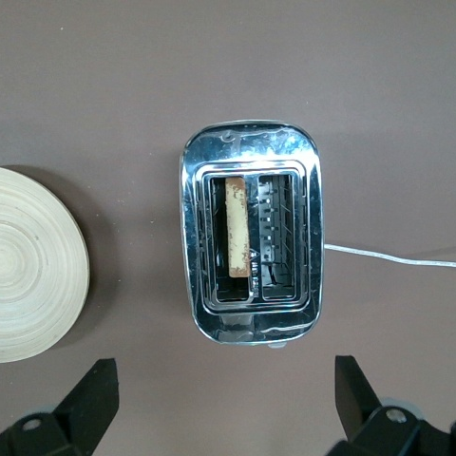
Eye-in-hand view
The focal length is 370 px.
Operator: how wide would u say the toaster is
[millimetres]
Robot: approx. 155mm
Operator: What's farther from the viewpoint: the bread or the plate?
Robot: the plate
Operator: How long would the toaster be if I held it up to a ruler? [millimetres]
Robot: approx. 247mm
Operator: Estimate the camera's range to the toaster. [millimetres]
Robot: approx. 396mm
